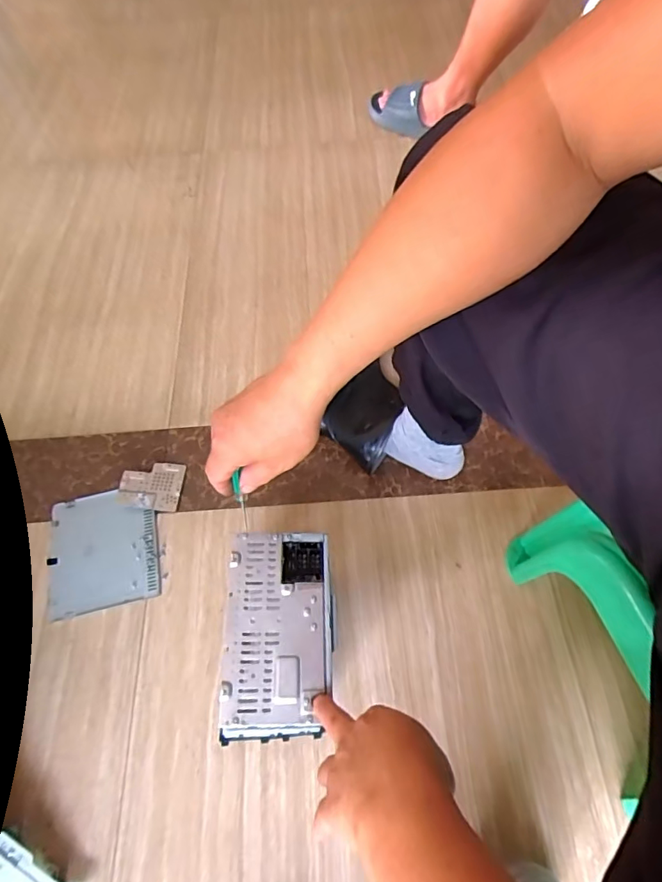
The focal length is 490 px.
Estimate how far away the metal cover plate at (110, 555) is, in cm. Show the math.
Edges: (104, 492), (104, 609)
True size ≈ 17.1 cm
Size in the image = 609 - 492 = 117 px
Distance from the camera = focal length * true size / size in the image = 490 * 17.1 / 117 = 71.6 cm
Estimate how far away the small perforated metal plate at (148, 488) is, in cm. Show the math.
Edges: (118, 488), (182, 488)
True size ≈ 9.8 cm
Size in the image = 182 - 118 = 64 px
Distance from the camera = focal length * true size / size in the image = 490 * 9.8 / 64 = 75.0 cm
